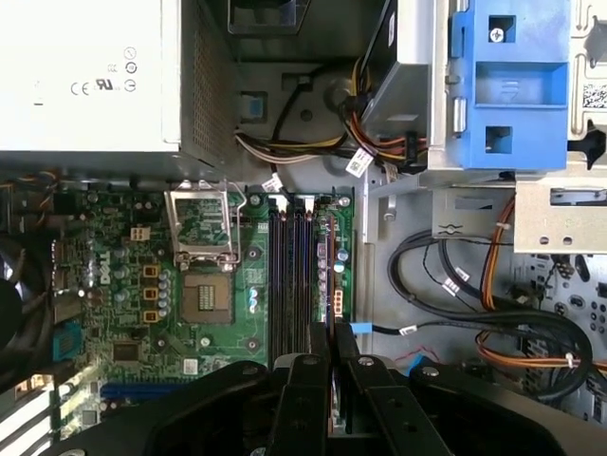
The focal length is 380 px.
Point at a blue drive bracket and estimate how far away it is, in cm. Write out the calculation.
Pixel: (508, 47)
Edges: (452, 85), (567, 85)
Size in pixels = 567 - 452 = 115 px
True size ≈ 4.4 cm
Depth = focal length × true size / size in pixels = 380 × 4.4 / 115 = 14.5 cm
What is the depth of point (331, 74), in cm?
30.6
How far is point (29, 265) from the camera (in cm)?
23.6
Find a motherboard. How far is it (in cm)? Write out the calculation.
Pixel: (161, 320)
Edges: (78, 314), (352, 314)
Size in pixels = 352 - 78 = 274 px
True size ≈ 22.5 cm
Depth = focal length × true size / size in pixels = 380 × 22.5 / 274 = 31.2 cm
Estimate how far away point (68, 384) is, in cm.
30.7
